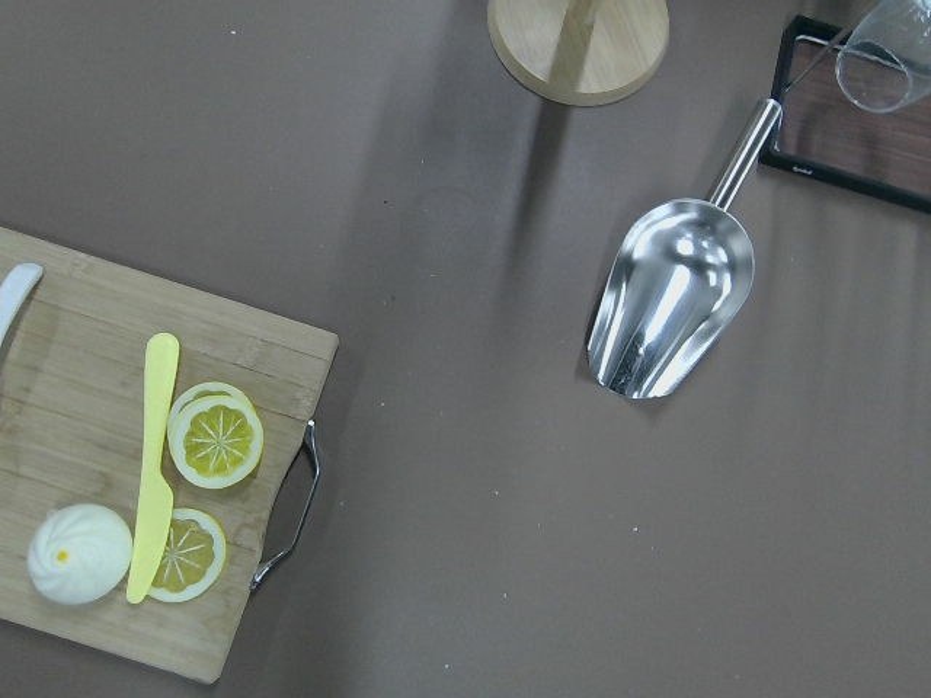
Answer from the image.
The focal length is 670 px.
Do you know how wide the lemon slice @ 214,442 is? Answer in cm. Probably around 5.9 centimeters.
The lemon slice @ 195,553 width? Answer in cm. About 3.8 centimeters.
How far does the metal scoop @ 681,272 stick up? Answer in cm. It stands 3.7 centimeters high.
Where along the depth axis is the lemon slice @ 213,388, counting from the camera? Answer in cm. Somewhere near 45.1 centimeters.
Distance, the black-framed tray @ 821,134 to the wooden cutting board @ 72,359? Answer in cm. Close to 59.5 centimeters.
